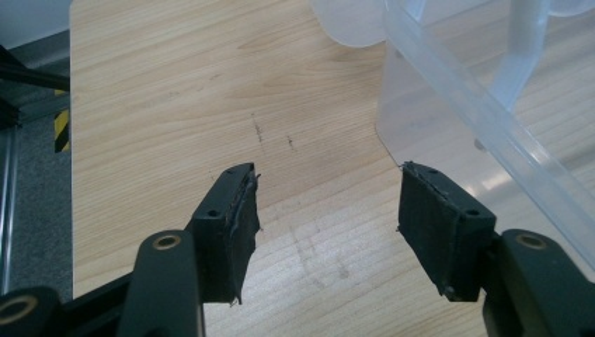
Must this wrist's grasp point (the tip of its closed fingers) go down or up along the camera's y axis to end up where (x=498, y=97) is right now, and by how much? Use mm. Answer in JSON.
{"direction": "up", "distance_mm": 27}

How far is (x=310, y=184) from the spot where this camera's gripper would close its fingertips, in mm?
103

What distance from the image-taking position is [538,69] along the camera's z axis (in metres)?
0.238

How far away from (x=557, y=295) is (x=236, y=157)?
202mm

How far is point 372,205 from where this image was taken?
0.202 m

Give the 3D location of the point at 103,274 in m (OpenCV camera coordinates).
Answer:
(-0.129, 0.071, 0.200)

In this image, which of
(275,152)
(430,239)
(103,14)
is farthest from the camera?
(103,14)

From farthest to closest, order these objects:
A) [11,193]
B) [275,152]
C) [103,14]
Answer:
[11,193] > [103,14] > [275,152]

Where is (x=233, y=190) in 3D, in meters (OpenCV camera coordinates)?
(-0.018, 0.006, 0.085)

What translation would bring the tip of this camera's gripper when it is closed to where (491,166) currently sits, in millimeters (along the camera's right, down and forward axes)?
(72, -3, 16)

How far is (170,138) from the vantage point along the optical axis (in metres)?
0.246

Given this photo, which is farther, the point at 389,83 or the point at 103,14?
the point at 103,14

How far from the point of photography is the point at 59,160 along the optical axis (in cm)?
101.3

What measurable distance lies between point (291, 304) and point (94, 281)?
0.428 feet

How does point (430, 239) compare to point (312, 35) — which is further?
point (312, 35)

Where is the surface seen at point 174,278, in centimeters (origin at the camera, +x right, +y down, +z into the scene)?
(-2.3, 2.1, 5.7)

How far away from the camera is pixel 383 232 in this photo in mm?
193

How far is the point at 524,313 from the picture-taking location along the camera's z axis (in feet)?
0.181

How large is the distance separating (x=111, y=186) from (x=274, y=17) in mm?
213

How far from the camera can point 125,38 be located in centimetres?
31.0

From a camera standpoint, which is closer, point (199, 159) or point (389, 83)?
point (389, 83)

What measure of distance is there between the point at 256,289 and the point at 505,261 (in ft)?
0.491

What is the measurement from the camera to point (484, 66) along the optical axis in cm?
24.5

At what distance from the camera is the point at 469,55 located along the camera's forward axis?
25.2 centimetres

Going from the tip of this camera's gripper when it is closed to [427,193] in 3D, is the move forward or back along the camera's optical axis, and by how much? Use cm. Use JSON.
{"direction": "back", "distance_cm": 2.6}

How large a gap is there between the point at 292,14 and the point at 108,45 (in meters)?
0.190

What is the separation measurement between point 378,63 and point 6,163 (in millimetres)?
1313
